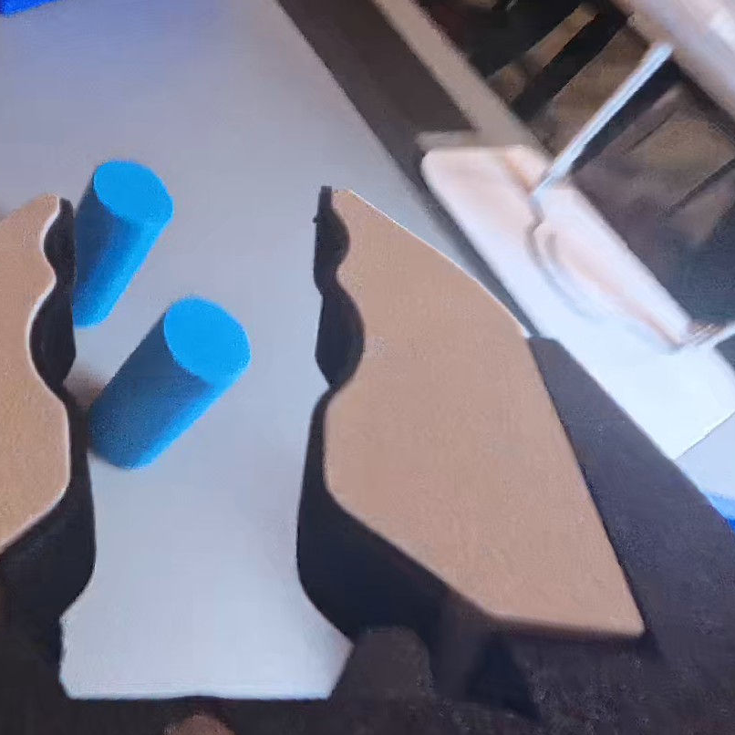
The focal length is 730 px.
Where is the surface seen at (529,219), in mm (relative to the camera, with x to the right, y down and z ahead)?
(103, -109, 528)

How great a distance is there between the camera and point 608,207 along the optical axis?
83.63 inches

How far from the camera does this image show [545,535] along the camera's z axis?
78 mm

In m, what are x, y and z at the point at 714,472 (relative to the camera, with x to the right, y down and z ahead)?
(0.186, 0.049, 0.491)

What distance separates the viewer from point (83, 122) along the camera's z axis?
31.5 centimetres

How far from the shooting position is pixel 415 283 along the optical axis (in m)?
0.10

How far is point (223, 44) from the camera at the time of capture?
1.400ft

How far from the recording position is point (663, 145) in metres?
3.47

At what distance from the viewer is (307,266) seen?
36.2 cm

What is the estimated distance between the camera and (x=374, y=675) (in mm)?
64

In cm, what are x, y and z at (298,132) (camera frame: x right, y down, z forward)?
(-4.3, -14.3, 42.0)

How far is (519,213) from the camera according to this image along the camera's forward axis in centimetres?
52.1
